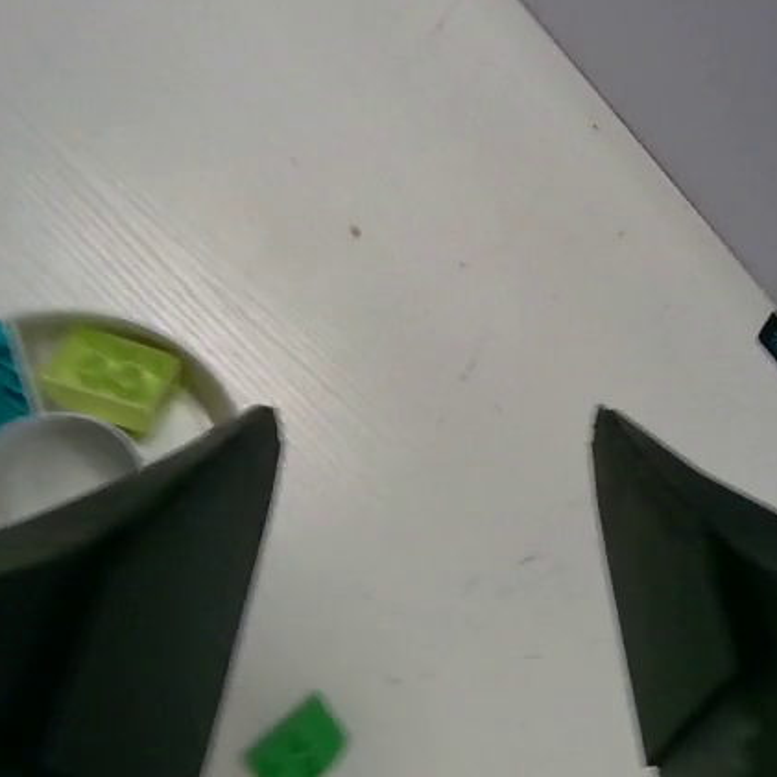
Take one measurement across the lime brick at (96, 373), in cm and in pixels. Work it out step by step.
True size ≈ 5.1 cm
Edge pixels: (49, 356), (169, 401)
Size in the image = √((169 - 49)² + (401 - 356)²) = 128 px
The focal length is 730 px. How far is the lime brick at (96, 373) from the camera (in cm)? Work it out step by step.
Distance = focal length · true size / size in the image = 730 · 5.1 / 128 = 29.1 cm
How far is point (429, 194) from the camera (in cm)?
46.6
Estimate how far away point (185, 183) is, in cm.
40.6
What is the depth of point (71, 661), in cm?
7.1
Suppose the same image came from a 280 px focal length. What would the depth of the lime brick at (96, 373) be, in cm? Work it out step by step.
Distance = focal length · true size / size in the image = 280 · 5.1 / 128 = 11.2 cm
